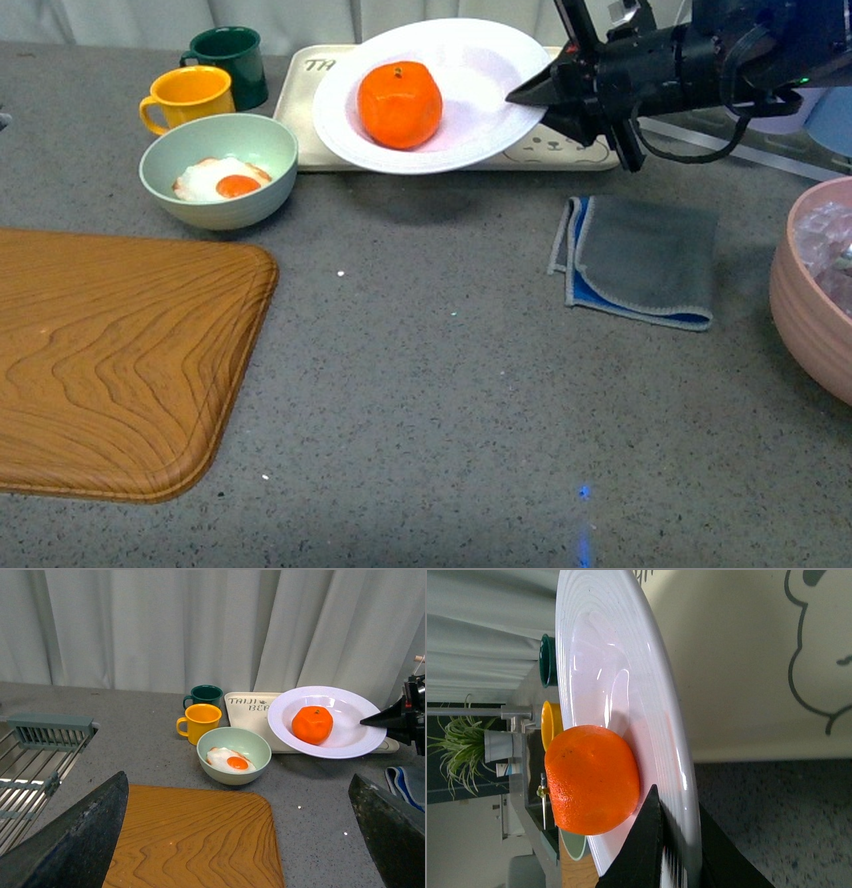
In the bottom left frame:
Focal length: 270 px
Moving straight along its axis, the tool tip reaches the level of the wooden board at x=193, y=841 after 16.5 centimetres.
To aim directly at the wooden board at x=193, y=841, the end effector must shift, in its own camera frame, down.
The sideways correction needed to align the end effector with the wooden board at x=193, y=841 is 3.7 centimetres to the left.
